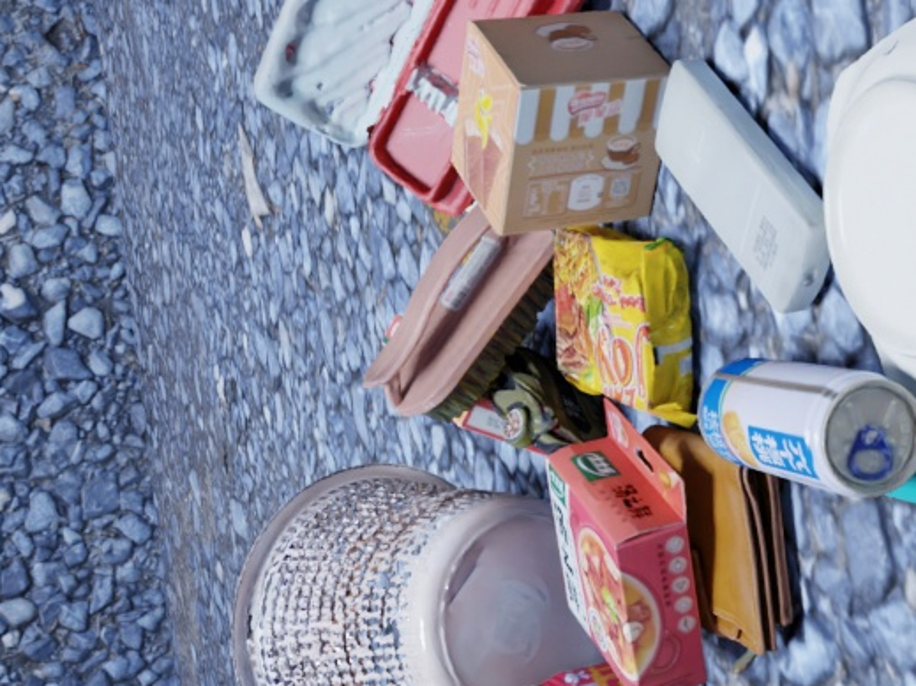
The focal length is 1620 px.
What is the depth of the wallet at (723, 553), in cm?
87.0
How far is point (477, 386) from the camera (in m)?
1.093
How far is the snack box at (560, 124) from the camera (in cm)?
89.3
